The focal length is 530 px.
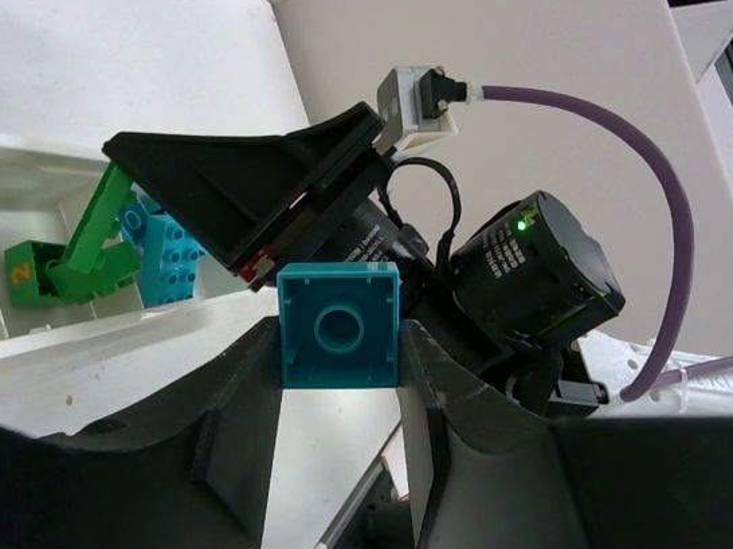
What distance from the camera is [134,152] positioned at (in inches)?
9.23

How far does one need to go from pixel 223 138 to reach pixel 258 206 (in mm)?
34

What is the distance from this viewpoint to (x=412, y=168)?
2.745 ft

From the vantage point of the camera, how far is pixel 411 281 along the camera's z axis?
265 millimetres

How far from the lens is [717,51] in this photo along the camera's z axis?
1494 millimetres

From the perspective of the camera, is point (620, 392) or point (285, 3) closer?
point (620, 392)

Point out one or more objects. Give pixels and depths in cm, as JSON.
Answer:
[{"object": "square teal lego", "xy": [340, 325], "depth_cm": 14.6}]

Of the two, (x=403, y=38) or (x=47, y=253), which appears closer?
(x=47, y=253)

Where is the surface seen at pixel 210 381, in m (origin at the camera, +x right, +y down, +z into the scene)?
(-0.029, 0.020, 0.096)

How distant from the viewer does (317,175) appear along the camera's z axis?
23.8 cm

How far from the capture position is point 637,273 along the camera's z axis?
29.69 inches

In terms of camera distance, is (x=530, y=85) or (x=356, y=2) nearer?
(x=530, y=85)

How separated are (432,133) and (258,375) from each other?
0.671 feet

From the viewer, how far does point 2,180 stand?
0.863 feet

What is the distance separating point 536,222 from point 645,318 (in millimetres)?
626

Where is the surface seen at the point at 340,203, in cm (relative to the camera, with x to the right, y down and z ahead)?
(-1.2, -3.3, 24.5)

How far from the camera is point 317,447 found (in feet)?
1.76

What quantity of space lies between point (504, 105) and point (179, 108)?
0.50 metres
